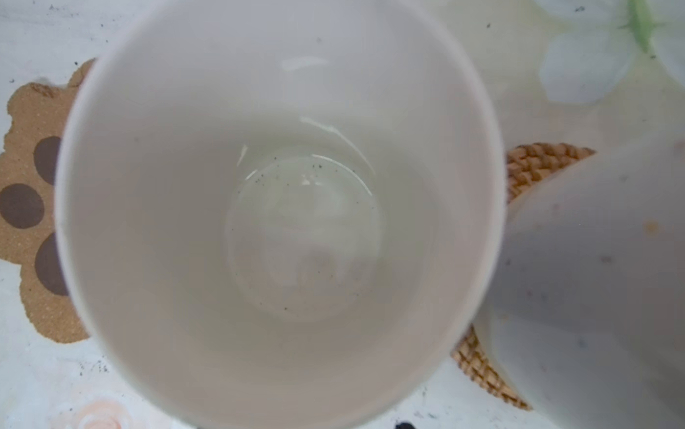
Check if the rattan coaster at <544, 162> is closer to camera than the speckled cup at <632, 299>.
no
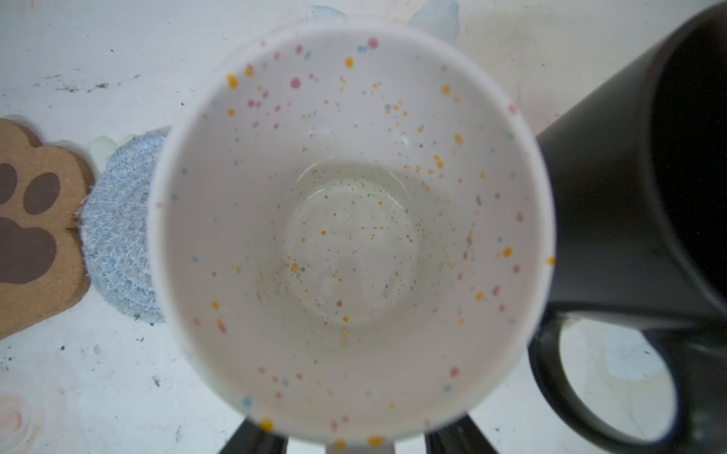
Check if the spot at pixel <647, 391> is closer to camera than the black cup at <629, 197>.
no
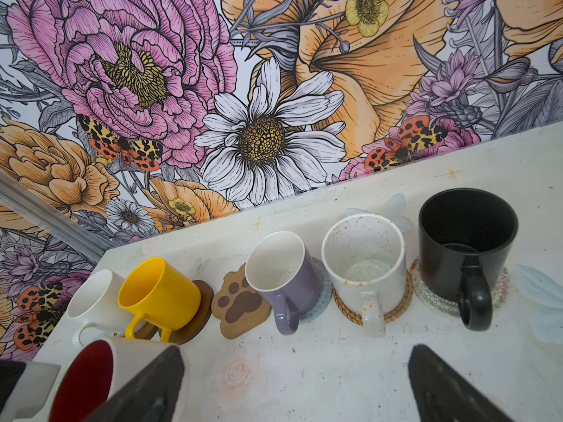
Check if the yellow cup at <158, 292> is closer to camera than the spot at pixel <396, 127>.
yes
